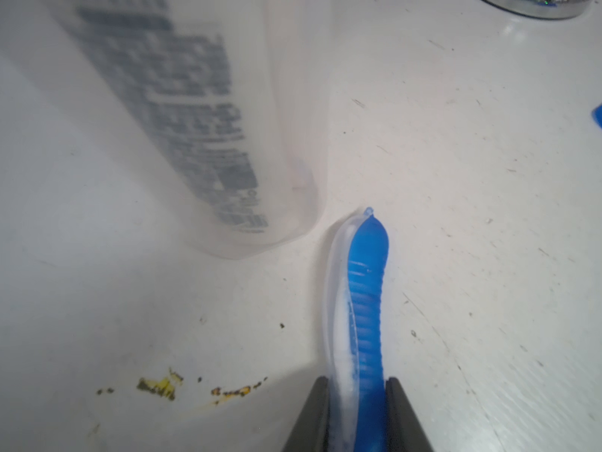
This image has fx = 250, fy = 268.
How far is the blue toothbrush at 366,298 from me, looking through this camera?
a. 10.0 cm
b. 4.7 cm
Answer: a.
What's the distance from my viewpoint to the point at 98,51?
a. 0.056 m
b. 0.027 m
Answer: a.
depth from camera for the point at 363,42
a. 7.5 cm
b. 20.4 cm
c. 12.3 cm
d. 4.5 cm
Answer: b.
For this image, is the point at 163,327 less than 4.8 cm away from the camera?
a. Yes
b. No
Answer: b.
